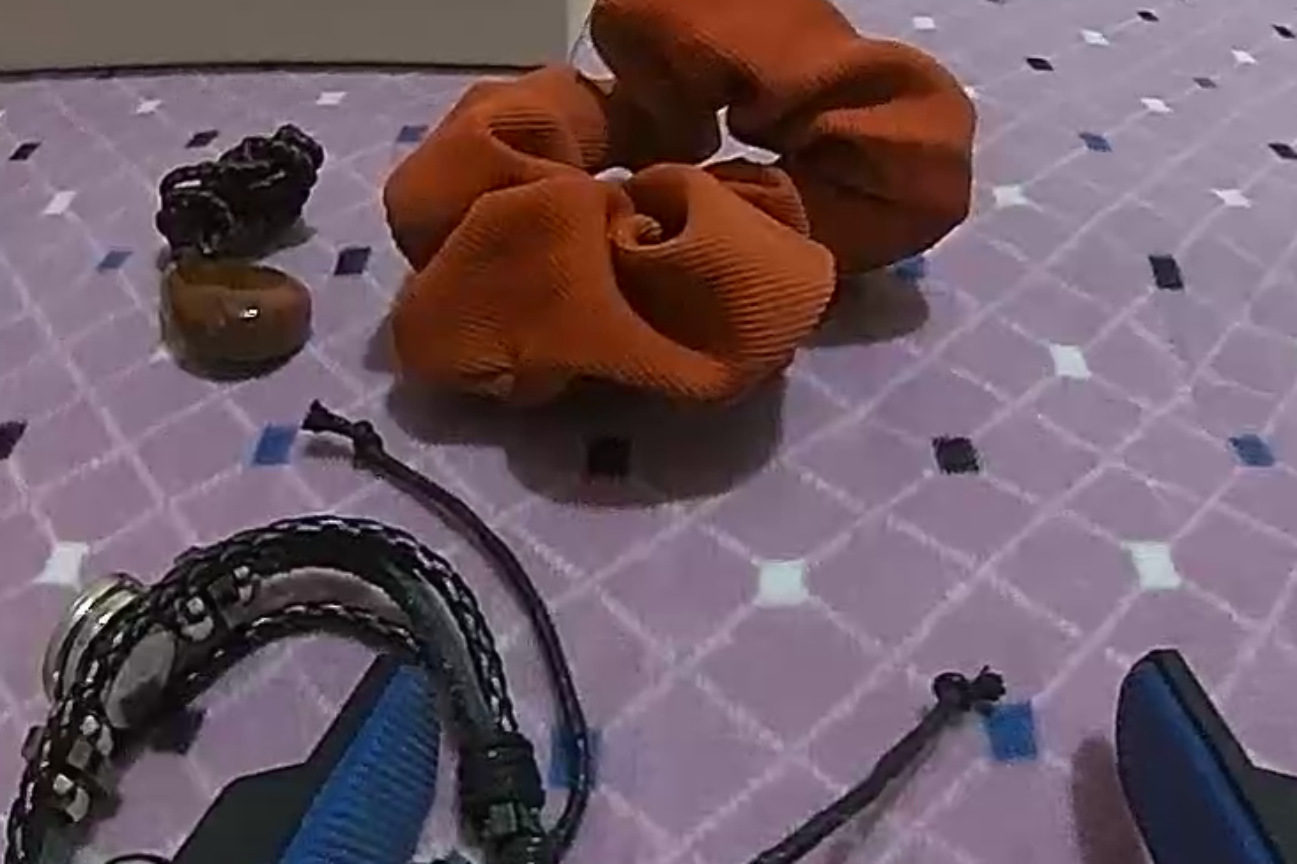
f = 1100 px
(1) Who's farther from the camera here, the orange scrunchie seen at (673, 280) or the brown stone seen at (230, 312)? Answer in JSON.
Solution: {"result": "brown stone"}
